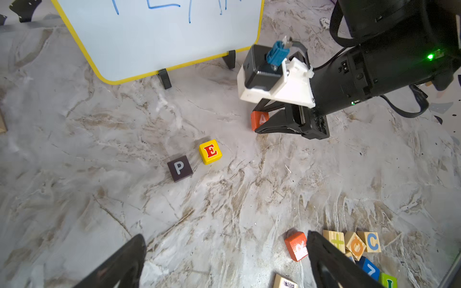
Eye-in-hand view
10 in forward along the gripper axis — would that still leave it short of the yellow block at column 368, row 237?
No
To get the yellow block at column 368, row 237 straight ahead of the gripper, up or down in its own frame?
Down
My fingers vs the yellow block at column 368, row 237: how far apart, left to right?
Right by 244 mm
